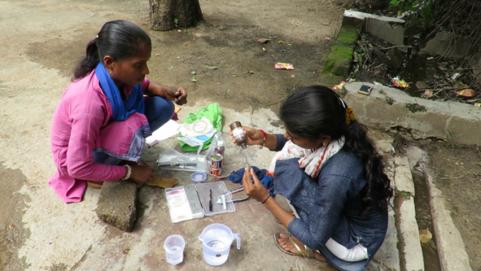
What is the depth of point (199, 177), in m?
2.658
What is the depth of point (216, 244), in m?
2.084
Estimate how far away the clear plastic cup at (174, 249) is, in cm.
199.6
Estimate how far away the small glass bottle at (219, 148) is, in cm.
277.9
